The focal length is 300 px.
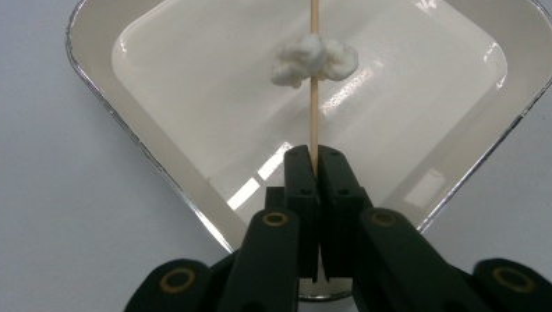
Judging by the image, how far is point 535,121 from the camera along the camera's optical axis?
0.124 meters

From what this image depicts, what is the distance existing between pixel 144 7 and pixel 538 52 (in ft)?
0.546

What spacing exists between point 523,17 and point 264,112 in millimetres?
113

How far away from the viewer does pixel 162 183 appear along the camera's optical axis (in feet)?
0.383

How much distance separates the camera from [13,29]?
13.7 centimetres

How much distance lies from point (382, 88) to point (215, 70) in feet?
0.233

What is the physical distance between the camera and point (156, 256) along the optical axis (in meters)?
0.109

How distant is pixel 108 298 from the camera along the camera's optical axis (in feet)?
0.344

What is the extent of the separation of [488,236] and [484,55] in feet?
0.255

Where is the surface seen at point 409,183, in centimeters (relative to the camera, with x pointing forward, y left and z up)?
(11.4, -5.1, -1.0)

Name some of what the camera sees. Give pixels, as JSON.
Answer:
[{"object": "stick", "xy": [314, 75]}]

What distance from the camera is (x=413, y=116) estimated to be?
0.402ft

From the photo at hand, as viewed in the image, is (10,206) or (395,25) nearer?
(10,206)

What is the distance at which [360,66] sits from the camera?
0.129 m

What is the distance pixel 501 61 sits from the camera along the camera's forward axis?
0.423 feet

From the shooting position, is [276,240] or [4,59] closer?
[276,240]

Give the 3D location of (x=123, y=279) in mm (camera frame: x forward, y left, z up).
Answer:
(107, 54, -43)
